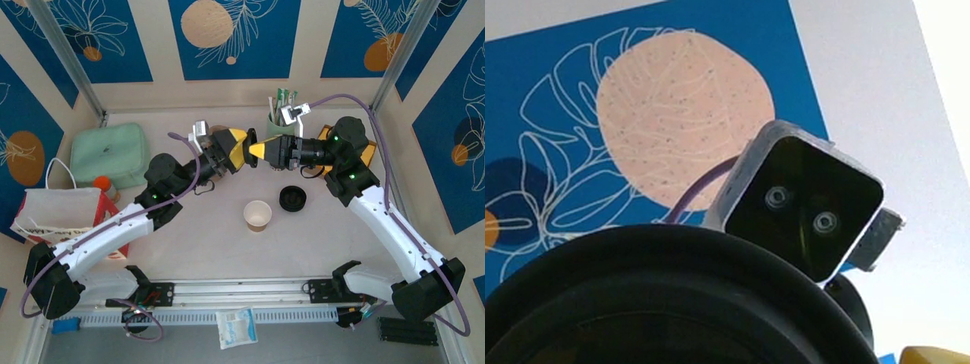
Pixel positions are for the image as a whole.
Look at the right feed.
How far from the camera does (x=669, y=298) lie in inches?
3.41

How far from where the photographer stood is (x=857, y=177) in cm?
17.5

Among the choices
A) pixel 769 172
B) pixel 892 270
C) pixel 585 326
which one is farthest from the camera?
pixel 892 270

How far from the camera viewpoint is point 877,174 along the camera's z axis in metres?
0.777

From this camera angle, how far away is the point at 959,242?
0.809 meters

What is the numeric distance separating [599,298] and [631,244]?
13 mm

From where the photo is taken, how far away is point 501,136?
25.65 inches

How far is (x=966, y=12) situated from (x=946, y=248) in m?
0.848

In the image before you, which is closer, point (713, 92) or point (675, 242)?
point (675, 242)

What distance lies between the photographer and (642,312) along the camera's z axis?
0.282 ft

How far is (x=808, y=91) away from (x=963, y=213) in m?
0.287

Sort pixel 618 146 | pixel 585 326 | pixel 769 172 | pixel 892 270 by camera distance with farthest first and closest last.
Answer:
pixel 892 270
pixel 618 146
pixel 769 172
pixel 585 326

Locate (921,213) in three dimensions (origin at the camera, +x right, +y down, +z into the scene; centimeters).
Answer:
(26.9, 4.4, 79.4)

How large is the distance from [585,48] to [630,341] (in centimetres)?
65.6

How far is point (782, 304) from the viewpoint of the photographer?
96 mm

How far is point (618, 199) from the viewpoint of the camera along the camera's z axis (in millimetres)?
682

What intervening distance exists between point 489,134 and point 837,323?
0.643 meters

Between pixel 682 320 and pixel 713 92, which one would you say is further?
pixel 713 92

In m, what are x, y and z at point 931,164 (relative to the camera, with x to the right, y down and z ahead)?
(0.286, -0.026, 0.804)

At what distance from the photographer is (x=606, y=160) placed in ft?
2.238

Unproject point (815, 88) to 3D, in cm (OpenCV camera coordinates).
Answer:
(11.9, -12.9, 76.4)

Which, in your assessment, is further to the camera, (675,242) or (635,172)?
(635,172)
